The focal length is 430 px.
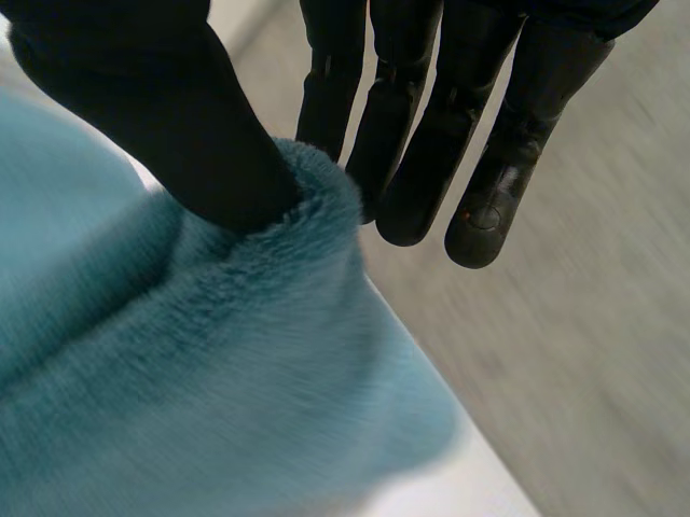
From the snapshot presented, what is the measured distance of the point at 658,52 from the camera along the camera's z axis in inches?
20.82

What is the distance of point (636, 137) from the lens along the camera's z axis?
532 mm

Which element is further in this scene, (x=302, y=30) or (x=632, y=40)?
(x=302, y=30)

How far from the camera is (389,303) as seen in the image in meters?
0.672

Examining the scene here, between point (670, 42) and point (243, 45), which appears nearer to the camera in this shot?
point (670, 42)

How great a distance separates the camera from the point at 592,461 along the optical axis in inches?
20.59

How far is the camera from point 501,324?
589 mm

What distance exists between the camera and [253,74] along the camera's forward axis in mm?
861

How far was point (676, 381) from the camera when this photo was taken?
491 mm

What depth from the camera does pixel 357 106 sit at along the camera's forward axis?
73.5 centimetres

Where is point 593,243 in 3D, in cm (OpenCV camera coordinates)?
(32.5, -1.4, 54.4)

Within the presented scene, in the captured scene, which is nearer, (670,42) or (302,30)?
(670,42)

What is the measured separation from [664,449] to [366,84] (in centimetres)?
66.4

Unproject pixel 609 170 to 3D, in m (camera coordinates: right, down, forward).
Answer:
(0.346, -0.109, 0.543)

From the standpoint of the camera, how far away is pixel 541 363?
1.839ft

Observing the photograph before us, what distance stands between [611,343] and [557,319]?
66 mm

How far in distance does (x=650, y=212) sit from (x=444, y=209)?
258 mm

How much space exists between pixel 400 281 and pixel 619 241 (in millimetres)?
297

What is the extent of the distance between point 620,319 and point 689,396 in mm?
107

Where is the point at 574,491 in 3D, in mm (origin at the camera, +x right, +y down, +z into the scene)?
(293, 299, 530)

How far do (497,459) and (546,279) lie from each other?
0.250 m
